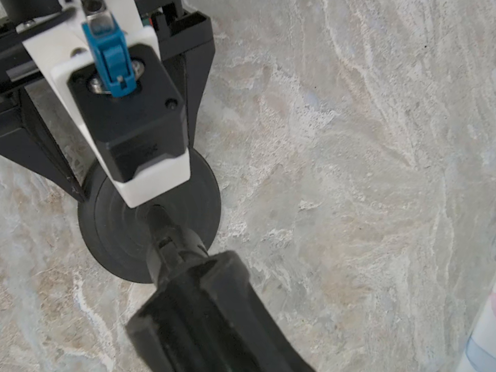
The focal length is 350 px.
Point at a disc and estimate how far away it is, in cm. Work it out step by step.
Pixel: (112, 224)
Opposite edges: (80, 228), (220, 209)
Span in pixels = √((220 - 80)² + (228 - 209)²) = 141 px
Actual span ≈ 11.2 cm
Distance = focal length · actual span / span in pixels = 350 · 11.2 / 141 = 27.8 cm
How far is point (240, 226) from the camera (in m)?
0.32
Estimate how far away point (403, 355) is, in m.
0.45
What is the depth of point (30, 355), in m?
0.28
